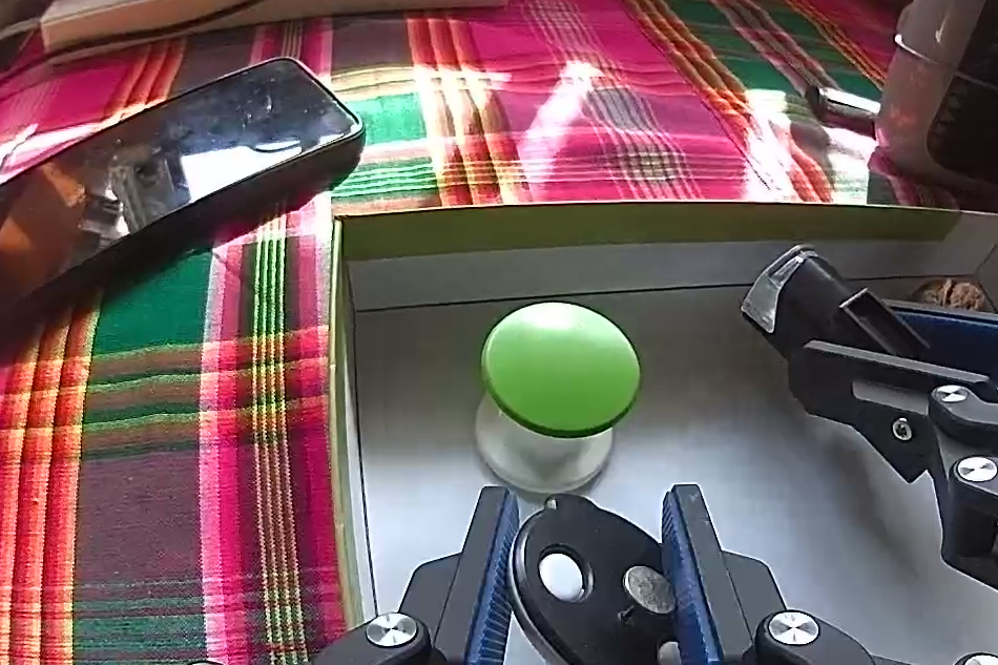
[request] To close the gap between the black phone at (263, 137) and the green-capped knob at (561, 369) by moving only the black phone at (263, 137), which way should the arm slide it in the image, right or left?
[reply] right
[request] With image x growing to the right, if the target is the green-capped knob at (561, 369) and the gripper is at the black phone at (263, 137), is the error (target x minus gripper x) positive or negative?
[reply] positive
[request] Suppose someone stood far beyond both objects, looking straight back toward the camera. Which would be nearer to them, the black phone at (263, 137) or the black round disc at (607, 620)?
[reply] the black phone
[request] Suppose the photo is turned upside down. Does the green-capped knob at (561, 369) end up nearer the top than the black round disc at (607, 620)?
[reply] no
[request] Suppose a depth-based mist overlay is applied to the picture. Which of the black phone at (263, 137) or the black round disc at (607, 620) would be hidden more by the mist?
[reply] the black phone
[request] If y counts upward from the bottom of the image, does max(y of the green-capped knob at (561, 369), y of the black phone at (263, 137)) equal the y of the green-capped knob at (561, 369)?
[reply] no
